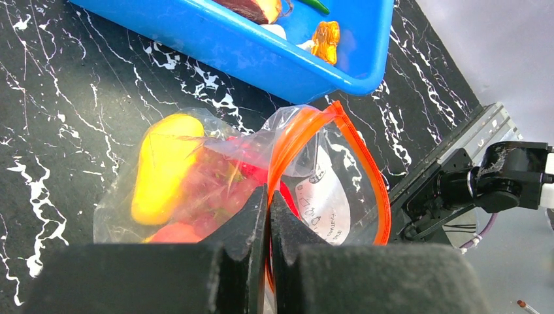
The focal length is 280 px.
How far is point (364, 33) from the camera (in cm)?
35.3
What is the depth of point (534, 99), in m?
0.551
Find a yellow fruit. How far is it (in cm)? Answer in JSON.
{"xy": [170, 143], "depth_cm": 27.8}
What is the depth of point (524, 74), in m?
0.537
